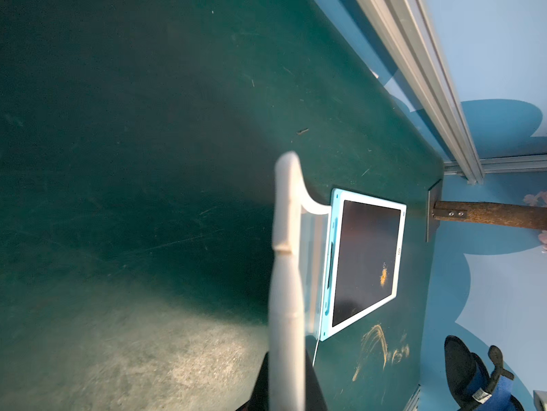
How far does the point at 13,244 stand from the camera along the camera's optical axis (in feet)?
0.369

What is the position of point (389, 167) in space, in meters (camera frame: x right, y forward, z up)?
(0.204, 0.395, 0.060)

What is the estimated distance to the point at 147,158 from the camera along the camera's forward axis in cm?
14.7

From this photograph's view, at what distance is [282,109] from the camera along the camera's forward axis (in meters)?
0.219

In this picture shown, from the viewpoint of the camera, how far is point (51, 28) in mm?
118

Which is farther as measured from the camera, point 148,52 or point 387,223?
point 387,223

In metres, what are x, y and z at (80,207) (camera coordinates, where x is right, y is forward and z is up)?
(-0.103, 0.128, -0.001)

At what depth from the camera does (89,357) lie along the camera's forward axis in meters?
0.132

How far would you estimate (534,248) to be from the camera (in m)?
0.562

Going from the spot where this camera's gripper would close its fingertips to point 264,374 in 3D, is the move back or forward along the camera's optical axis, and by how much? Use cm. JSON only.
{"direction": "back", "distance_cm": 1.8}

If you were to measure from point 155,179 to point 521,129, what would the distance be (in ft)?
2.283

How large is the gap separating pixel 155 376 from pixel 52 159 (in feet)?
0.457

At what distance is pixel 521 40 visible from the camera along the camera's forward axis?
266mm

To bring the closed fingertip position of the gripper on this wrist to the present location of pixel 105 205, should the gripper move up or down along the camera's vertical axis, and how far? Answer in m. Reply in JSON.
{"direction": "up", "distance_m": 0.055}

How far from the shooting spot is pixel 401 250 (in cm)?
47.9

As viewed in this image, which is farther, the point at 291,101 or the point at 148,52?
the point at 291,101

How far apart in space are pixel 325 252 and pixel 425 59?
8.82 inches

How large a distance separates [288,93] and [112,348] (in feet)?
0.746

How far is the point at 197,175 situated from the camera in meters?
0.168

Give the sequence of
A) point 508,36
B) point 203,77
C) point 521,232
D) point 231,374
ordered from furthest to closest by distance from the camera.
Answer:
point 521,232 → point 508,36 → point 231,374 → point 203,77

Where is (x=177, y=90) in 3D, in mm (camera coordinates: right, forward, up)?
(-62, 156, 69)

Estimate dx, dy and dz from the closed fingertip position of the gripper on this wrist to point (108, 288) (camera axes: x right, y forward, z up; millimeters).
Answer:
(-101, 45, 10)

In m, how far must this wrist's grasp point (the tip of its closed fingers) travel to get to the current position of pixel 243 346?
0.135

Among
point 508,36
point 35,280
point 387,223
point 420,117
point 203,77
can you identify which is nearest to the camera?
point 35,280

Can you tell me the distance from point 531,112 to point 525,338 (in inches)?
21.88

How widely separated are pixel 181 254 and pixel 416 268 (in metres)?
0.614

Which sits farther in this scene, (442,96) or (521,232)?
(521,232)
